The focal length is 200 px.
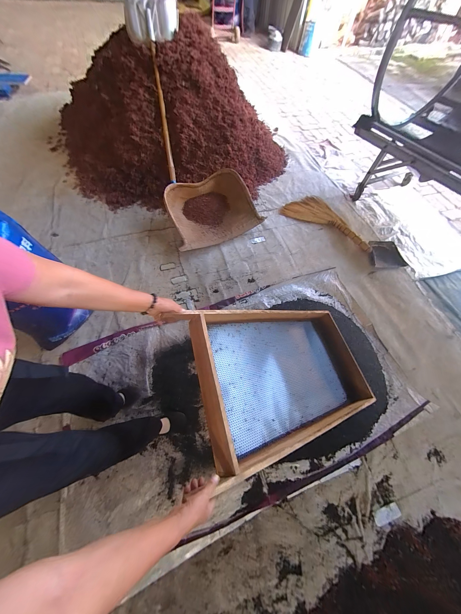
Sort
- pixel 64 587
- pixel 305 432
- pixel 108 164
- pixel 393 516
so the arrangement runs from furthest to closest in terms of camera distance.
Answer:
pixel 108 164 > pixel 393 516 > pixel 305 432 > pixel 64 587

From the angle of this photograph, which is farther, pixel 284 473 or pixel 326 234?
pixel 326 234

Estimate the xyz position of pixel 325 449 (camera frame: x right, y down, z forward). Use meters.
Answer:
(0.461, 0.696, 0.956)

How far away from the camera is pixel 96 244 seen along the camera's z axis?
58.13 inches

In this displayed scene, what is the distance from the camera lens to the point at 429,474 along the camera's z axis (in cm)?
92.2

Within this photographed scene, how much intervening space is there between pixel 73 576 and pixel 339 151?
9.194 feet

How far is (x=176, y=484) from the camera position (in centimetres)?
87.7

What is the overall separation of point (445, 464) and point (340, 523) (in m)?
0.584

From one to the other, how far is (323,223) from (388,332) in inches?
37.23

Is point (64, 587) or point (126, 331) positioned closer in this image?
point (64, 587)

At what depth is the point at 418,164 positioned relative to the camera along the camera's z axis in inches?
48.67

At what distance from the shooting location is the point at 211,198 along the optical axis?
1547mm

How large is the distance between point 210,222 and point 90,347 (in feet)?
3.848

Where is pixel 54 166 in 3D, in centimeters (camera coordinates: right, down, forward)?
(-149.1, -119.5, 166.6)

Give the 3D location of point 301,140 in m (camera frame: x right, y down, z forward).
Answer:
(0.751, -1.774, 2.087)

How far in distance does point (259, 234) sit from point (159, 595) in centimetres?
191.5

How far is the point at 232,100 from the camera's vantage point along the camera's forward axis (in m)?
1.491

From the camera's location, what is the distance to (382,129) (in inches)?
52.92

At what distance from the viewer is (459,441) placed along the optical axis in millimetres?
974

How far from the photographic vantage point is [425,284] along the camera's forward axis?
136.1cm

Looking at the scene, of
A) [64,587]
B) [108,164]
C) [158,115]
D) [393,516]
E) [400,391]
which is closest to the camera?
[64,587]

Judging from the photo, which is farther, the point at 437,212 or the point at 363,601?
the point at 437,212

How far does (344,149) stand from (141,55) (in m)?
1.882
